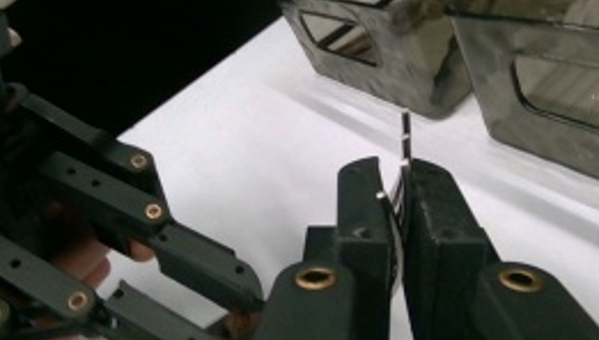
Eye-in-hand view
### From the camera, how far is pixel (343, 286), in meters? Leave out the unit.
0.067

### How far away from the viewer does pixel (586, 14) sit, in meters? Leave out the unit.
0.271

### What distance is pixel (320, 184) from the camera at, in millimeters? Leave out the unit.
296

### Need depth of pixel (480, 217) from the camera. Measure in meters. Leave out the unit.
0.221

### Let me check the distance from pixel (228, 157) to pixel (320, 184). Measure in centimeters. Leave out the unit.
10.0

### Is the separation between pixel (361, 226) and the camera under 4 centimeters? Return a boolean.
false

